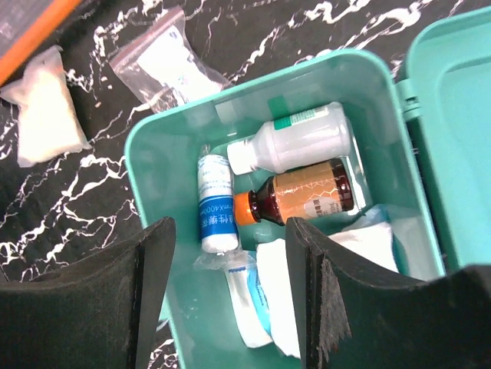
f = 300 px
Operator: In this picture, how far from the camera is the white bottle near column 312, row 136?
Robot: approximately 23.5 centimeters
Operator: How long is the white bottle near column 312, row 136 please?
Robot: approximately 9.8 centimeters
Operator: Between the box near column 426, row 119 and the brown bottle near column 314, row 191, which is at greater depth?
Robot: the brown bottle
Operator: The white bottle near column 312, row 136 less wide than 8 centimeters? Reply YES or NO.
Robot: YES
